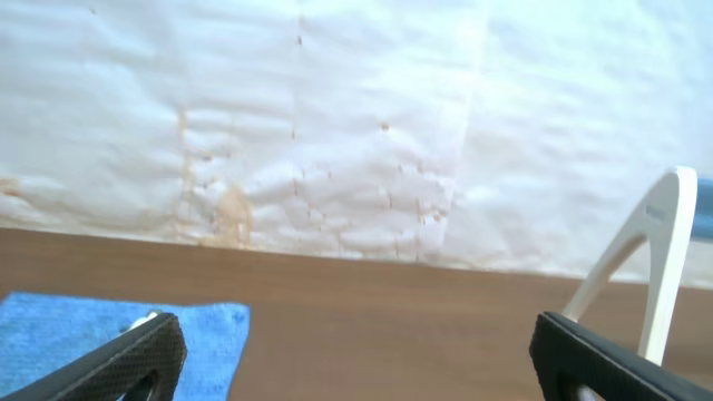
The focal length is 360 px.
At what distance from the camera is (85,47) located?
559 mm

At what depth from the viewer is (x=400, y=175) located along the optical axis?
2.143 feet

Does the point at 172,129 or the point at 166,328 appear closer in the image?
the point at 166,328

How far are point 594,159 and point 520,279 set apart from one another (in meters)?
0.263

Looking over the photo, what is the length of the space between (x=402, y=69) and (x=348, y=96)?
0.101 m

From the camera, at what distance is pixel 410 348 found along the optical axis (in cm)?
47.7

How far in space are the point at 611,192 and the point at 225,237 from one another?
0.742m

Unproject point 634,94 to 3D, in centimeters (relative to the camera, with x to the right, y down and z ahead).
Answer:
(51.5, -19.4, 64.4)

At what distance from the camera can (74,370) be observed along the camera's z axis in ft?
0.227

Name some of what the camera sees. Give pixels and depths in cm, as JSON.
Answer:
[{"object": "creased white wall", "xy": [333, 133], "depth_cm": 62.5}]

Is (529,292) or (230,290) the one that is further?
(529,292)

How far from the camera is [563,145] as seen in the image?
2.167ft

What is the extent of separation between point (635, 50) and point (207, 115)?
2.440ft

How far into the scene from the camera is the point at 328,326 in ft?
1.622

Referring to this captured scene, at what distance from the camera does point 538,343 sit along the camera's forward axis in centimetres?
8.8

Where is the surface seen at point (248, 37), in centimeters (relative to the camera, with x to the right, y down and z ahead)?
(-15.8, -26.2, 57.1)

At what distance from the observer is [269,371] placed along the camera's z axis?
40.7 centimetres
